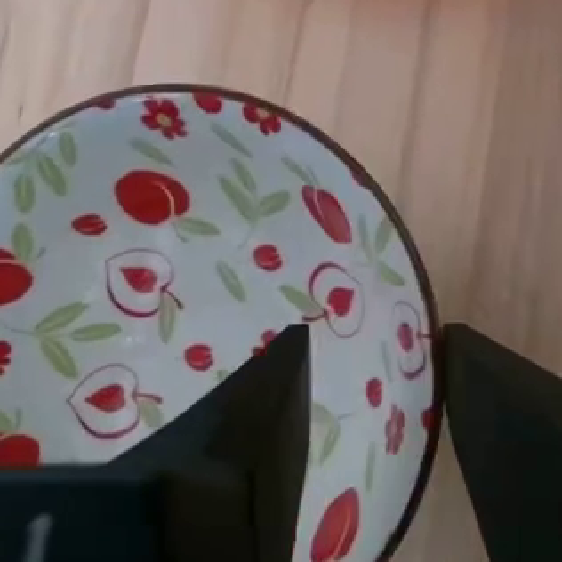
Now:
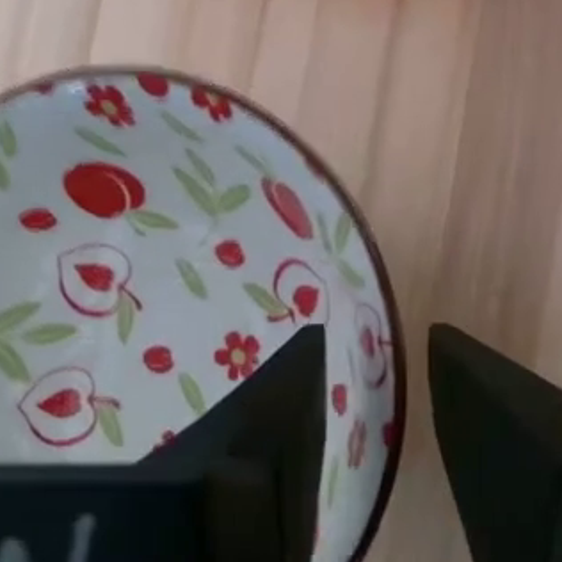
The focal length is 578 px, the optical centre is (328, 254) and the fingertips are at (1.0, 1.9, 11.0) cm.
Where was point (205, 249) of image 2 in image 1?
[244, 253]
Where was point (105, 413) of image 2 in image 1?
[148, 408]
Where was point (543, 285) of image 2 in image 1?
out of view
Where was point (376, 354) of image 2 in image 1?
[414, 348]
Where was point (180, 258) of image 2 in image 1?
[220, 262]
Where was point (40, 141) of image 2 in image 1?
[97, 151]
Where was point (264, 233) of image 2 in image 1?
[301, 238]
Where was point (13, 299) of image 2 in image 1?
[66, 299]
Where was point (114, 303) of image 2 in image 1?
[157, 304]
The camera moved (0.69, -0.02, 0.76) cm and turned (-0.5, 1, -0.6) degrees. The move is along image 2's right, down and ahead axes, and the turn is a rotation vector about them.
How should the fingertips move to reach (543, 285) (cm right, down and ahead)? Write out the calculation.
In image 1: out of view, so can't triangulate
Depth by eye ~ 14.1 cm
Right of the camera = (x - centre x) * depth / focal length = (543 - 328) * 14.1 / 578 = 5.2 cm
Down from the camera = (y - centre y) * depth / focal length = (285 - 254) * 14.1 / 578 = 0.8 cm
Offset = (right, down, depth) - fingertips = (5.2, 0.8, 14.1) - (1.0, 1.9, 11.0) = (4.2, -1.1, 3.1) cm
Would the fingertips close on that exact spot? no
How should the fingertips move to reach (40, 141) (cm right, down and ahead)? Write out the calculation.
In image 1: (97, 151)
Lens distortion: small
Corrected for the turn = (97, 151) rotated by (0.5, -1, 0.6) degrees = (86, 143)
Parallax in x = 86 - 40 = 46 px
Pixels from centre = 86 - 328 = -242 px
Depth = (focal length * move right - pixels from centre * move ahead) / parallax = (578 * 0.69 - (-242) * 0.76) / 46 = (398.82 - (-183.92)) / 46 = 582.74 / 46 = 12.7 cm
Right of the camera = (x - centre x) * depth / focal length = (40 - 328) * 12.7 / 578 = -6.3 cm
Down from the camera = (y - centre y) * depth / focal length = (141 - 254) * 12.7 / 578 = -2.5 cm
Offset = (right, down, depth) - fingertips = (-6.3, -2.5, 12.7) - (1.0, 1.9, 11.0) = (-7.3, -4.4, 1.7) cm
Would the fingertips close on that exact spot? no
